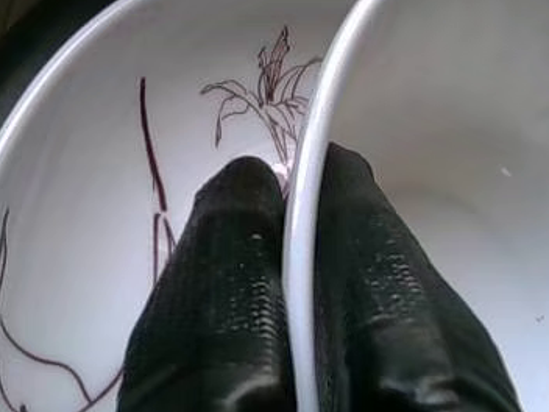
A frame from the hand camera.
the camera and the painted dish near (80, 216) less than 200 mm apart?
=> Yes
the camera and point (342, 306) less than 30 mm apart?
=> No
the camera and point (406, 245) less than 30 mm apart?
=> No
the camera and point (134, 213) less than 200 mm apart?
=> Yes
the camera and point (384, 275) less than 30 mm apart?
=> No
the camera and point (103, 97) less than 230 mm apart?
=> Yes
